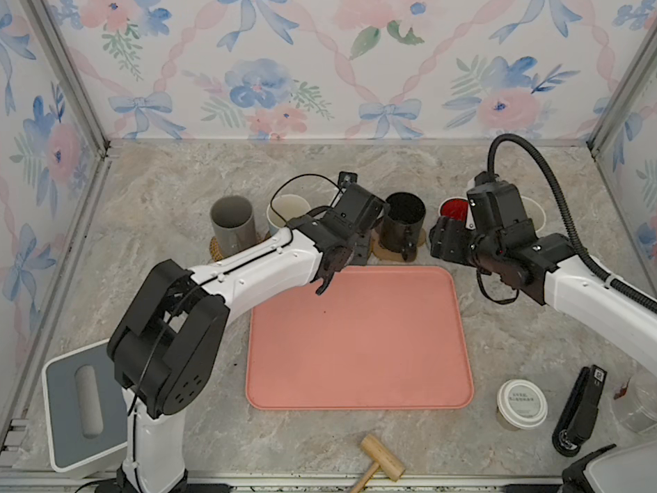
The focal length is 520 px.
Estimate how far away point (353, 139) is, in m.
1.26
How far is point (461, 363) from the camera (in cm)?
89.4
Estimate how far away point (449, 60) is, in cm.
110.1
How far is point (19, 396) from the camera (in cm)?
90.1
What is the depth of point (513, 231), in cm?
67.0
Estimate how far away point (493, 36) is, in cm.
105.9
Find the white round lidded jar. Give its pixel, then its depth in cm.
(522, 404), 79.2 cm
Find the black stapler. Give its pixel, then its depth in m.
(575, 425), 0.795 m
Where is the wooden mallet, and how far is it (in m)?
(388, 466), 0.780 m
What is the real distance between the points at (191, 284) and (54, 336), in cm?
57.7
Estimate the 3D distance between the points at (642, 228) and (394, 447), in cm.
72.2
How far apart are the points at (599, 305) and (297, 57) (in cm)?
76.1
